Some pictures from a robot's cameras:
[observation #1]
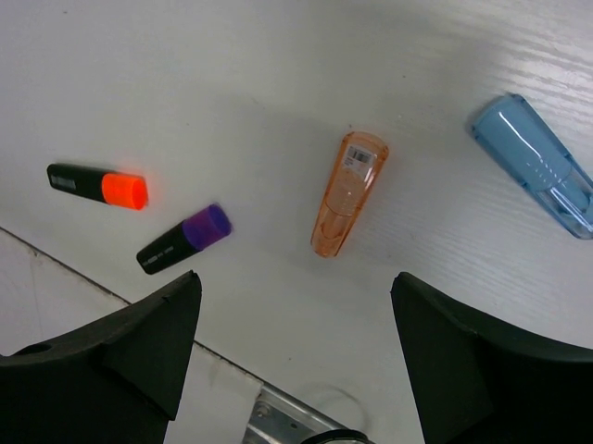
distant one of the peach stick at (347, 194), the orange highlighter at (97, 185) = orange highlighter
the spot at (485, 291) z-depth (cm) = 22
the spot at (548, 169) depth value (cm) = 17
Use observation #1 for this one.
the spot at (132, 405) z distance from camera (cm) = 9
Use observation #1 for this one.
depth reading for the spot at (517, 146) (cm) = 17
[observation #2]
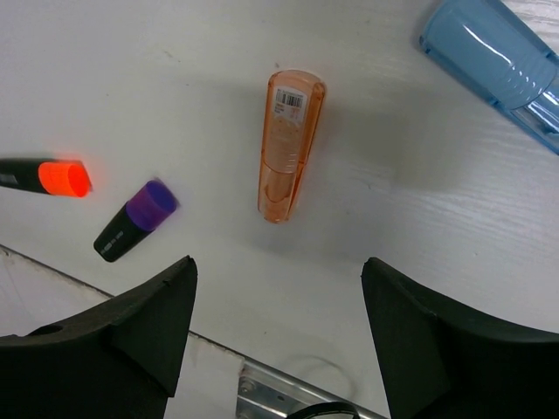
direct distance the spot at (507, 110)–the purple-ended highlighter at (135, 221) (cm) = 22
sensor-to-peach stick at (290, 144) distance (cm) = 17
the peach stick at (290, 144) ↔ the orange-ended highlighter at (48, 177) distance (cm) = 20
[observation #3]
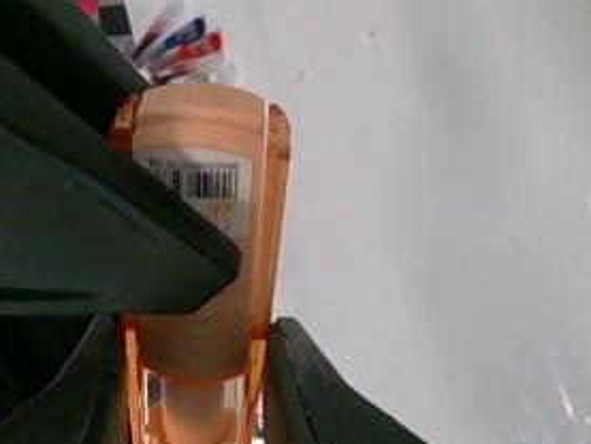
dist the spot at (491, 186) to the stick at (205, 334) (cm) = 25
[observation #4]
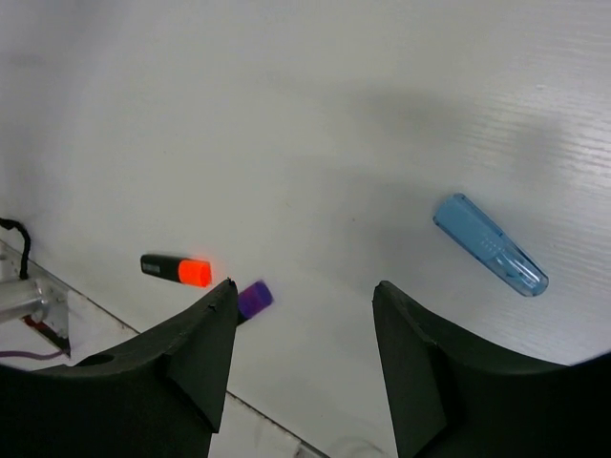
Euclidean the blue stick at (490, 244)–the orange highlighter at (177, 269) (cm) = 31
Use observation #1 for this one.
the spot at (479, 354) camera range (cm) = 8
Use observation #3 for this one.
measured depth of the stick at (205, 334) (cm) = 13
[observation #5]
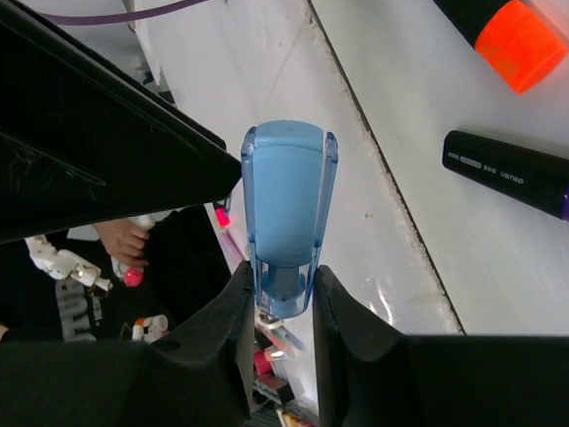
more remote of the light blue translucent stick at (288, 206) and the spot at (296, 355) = spot at (296, 355)
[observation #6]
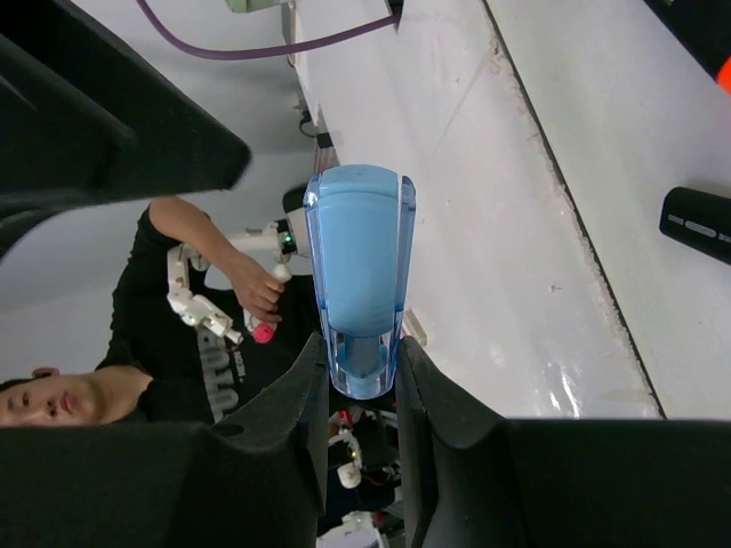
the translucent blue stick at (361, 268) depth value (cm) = 12
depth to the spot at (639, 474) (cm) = 3
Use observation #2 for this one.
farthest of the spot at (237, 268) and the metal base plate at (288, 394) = metal base plate at (288, 394)
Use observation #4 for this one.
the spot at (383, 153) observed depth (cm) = 28
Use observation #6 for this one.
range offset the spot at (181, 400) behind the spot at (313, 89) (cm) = 14
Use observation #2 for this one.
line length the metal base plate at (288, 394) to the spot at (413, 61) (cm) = 26
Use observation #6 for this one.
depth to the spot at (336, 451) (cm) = 102
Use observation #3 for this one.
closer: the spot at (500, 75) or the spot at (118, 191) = spot at (118, 191)
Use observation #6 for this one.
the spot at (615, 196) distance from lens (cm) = 24
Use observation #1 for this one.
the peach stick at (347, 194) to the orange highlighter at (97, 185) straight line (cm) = 21
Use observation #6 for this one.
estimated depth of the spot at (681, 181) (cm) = 20
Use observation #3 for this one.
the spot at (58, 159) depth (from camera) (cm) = 11
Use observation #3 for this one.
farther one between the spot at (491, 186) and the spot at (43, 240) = spot at (491, 186)
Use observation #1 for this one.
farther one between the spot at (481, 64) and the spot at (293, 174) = spot at (293, 174)
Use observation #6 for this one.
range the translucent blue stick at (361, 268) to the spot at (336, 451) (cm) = 99
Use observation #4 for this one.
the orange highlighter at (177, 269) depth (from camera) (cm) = 40
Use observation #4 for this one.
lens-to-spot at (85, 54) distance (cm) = 44
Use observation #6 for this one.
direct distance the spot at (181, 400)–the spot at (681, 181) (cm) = 102
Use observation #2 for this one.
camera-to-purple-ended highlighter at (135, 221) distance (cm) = 24
